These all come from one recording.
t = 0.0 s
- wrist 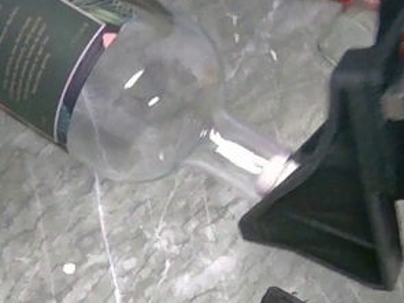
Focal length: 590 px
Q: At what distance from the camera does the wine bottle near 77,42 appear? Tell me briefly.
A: Maybe 0.269 meters.
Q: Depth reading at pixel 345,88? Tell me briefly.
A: Depth: 0.211 meters.
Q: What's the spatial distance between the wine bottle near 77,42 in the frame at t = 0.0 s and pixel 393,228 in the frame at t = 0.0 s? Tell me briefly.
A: Straight line: 0.155 meters.
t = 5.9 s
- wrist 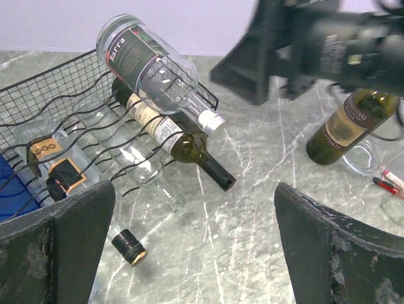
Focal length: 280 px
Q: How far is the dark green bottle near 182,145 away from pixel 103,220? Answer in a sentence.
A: The distance is about 0.352 meters.
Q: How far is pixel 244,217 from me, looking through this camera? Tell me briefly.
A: Maybe 0.504 meters.
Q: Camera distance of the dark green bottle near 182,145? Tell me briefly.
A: 0.479 meters.
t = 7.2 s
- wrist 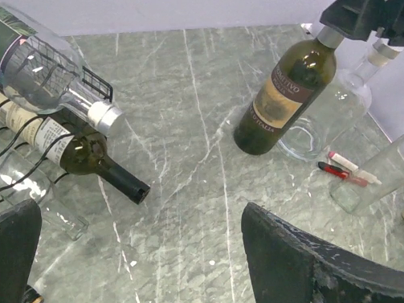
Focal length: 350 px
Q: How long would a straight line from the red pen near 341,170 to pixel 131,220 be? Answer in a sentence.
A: It's about 0.400 meters.
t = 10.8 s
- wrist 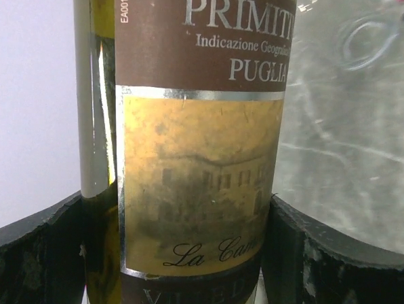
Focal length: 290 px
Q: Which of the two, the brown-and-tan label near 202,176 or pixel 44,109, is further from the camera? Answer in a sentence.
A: The more distant is pixel 44,109.
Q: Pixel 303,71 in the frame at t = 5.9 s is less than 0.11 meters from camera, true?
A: No.
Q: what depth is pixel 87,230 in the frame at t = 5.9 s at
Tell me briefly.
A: Looks like 0.113 meters.
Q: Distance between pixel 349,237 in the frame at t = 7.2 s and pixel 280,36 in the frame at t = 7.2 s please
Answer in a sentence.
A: I'd say 0.493 meters.
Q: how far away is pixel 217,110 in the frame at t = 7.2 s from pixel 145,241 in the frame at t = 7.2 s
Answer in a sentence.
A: It's about 0.294 meters.
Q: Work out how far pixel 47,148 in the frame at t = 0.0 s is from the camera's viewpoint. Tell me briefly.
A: Somewhere near 0.374 meters.
